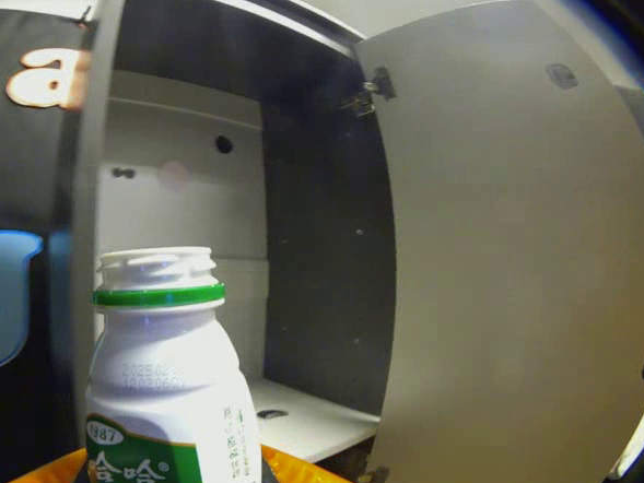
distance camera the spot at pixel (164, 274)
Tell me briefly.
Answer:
3.2 inches.
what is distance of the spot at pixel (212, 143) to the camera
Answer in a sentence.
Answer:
The spot at pixel (212, 143) sits about 22.9 inches away.
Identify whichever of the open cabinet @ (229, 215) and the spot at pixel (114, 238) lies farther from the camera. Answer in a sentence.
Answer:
I'd go with the open cabinet @ (229, 215).
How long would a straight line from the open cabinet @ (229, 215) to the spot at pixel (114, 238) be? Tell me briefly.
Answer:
Around 8.1 inches.
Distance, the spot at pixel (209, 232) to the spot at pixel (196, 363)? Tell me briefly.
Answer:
Around 19.5 inches.
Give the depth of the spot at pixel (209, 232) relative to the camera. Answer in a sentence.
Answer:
I'd say 21.5 inches.
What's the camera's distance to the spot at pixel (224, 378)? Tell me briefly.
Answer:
Approximately 3.3 inches.
